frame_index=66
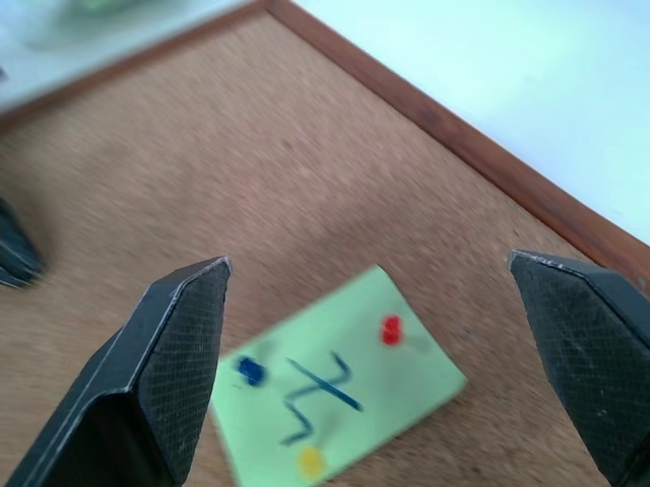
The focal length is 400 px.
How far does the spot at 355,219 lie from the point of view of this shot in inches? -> Approx. 7 inches.
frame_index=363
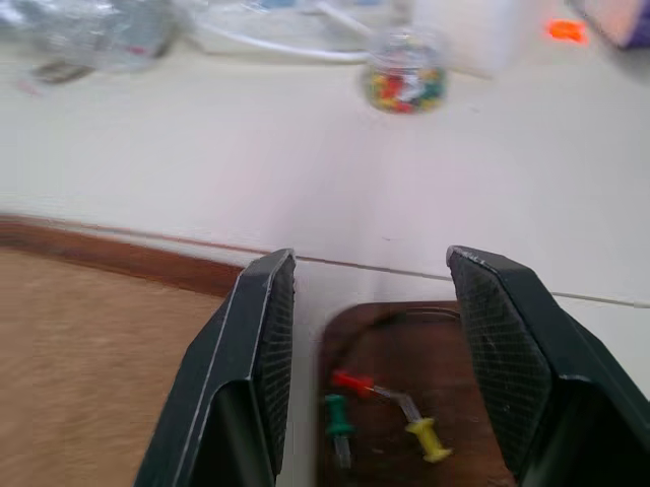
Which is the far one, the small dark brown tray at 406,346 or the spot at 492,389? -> The small dark brown tray at 406,346.
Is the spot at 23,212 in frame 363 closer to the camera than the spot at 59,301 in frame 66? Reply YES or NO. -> NO.
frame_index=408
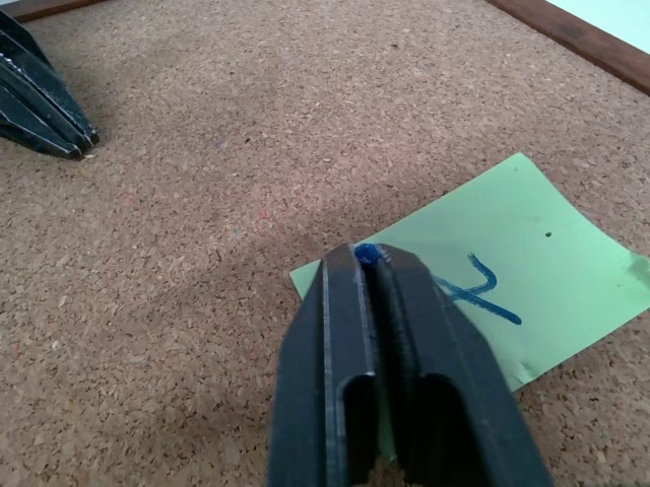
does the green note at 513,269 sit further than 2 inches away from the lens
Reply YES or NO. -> YES.
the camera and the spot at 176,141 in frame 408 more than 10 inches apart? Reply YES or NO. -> NO.
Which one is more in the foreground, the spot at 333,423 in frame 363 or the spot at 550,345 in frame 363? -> The spot at 550,345 in frame 363.
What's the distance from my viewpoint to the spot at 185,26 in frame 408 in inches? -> Approx. 7 inches.
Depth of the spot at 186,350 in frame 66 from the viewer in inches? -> Approx. 3 inches.
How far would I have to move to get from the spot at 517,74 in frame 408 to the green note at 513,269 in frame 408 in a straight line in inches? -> Approx. 4 inches.
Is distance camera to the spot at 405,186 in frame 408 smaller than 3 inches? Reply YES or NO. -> NO.
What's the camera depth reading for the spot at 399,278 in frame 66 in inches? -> Approx. 6 inches.
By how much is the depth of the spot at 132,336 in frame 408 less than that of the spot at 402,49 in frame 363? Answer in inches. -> 7 inches.
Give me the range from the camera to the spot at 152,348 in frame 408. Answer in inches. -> Approx. 4 inches.
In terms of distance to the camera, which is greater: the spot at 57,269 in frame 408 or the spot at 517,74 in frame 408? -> The spot at 517,74 in frame 408.
